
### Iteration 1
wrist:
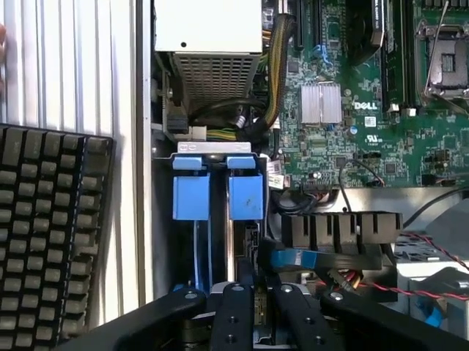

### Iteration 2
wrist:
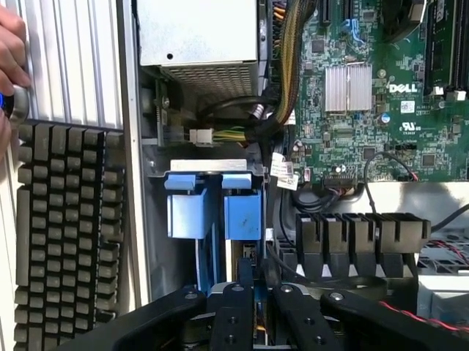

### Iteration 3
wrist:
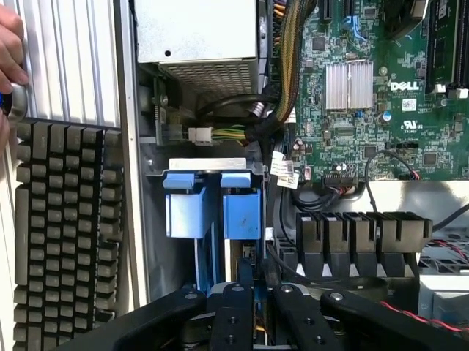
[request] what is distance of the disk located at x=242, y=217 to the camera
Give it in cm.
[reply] 16.8 cm
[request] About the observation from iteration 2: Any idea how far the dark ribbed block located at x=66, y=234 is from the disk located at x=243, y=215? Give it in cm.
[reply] 24.6 cm
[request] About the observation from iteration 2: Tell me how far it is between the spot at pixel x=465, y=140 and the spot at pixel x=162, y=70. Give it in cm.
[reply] 29.7 cm
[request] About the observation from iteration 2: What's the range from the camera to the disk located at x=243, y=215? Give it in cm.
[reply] 17.0 cm
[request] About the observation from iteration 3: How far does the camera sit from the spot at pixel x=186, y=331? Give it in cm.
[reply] 9.5 cm
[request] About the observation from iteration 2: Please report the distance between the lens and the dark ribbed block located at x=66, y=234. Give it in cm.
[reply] 31.8 cm
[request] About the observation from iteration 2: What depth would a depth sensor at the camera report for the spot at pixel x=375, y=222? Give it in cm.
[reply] 22.7 cm
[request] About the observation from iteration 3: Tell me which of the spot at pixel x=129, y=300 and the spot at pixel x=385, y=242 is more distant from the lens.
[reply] the spot at pixel x=129, y=300
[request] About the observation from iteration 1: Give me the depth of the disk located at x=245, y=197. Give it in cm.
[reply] 17.7 cm
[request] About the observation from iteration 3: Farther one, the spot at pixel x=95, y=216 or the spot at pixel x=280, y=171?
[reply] the spot at pixel x=95, y=216
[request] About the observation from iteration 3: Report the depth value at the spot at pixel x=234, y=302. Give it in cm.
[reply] 9.6 cm
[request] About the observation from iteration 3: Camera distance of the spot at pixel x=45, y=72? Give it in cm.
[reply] 33.3 cm
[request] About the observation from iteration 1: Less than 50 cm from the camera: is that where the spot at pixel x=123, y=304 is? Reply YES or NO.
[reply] YES
